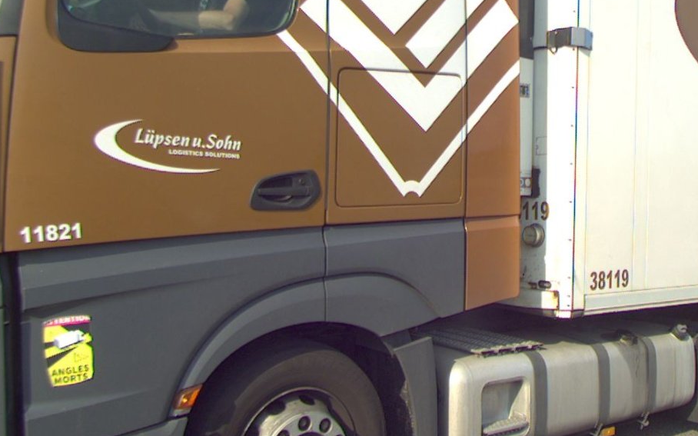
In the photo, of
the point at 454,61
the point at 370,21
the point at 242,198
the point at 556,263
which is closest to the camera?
the point at 242,198

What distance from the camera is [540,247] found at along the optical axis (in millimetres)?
4218

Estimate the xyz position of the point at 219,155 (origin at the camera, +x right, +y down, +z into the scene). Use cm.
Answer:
(-49, -23, 302)

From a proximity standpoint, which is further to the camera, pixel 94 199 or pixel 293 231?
pixel 293 231

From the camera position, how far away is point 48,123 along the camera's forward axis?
273cm

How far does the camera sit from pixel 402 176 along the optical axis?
347cm

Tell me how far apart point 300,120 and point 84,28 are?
0.86 metres

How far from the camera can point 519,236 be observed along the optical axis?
4246 millimetres

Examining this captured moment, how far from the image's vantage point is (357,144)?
10.9ft

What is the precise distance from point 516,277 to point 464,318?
1542 millimetres

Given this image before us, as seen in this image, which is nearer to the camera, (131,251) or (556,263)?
(131,251)

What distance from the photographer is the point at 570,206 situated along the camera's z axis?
4.07 metres

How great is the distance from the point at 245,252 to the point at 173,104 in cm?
60

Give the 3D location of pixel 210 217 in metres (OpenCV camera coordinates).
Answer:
(-0.52, 0.00, 3.00)

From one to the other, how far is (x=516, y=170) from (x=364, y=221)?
49.0 inches

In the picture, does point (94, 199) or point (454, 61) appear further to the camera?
point (454, 61)

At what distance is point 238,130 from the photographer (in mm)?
3055

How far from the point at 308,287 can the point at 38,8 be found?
4.51 ft

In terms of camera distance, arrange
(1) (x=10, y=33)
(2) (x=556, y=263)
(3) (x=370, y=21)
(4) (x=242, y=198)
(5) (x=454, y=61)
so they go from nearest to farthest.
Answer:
(1) (x=10, y=33), (4) (x=242, y=198), (3) (x=370, y=21), (5) (x=454, y=61), (2) (x=556, y=263)

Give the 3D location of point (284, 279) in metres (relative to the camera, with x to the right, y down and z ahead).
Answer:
(-0.25, 0.24, 3.12)

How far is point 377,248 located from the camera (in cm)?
337

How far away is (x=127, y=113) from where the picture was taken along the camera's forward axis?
9.39 ft

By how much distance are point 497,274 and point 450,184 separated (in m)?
0.52
